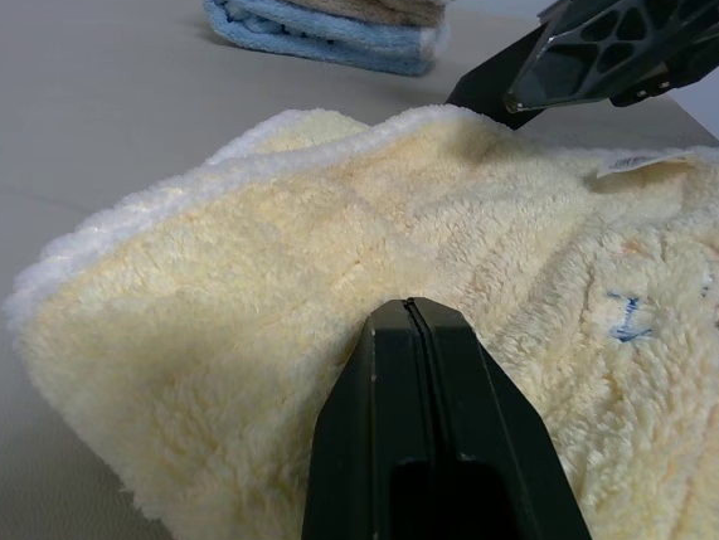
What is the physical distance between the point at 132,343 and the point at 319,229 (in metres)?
0.046

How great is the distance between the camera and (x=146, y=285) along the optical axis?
0.297 feet

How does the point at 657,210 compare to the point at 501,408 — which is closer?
the point at 501,408

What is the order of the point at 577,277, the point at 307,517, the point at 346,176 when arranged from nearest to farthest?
1. the point at 307,517
2. the point at 577,277
3. the point at 346,176

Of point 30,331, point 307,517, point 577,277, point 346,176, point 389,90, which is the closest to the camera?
point 307,517

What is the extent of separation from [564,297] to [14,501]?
4.27 inches

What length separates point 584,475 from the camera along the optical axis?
74 mm

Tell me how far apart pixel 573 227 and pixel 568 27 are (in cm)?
5.4

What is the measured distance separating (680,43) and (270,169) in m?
0.121

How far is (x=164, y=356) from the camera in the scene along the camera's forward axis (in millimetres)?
83

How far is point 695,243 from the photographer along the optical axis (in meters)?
0.117

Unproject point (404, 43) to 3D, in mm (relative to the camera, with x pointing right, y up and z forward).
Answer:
(28, 138, 304)

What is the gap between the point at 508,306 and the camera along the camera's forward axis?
4.18 inches

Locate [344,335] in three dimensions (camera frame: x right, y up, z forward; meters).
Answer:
(-0.003, -0.012, 0.094)

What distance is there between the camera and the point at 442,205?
13.6cm

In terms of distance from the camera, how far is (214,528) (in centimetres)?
7.1

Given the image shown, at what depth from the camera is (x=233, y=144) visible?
0.449 feet

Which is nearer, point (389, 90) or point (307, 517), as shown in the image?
point (307, 517)

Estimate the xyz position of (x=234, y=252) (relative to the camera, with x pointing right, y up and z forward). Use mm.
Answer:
(-25, 4, 100)

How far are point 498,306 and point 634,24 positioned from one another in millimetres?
91

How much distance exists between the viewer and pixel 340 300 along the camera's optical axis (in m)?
0.100

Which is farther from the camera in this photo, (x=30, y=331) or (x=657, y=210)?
(x=657, y=210)

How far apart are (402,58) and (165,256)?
263 mm
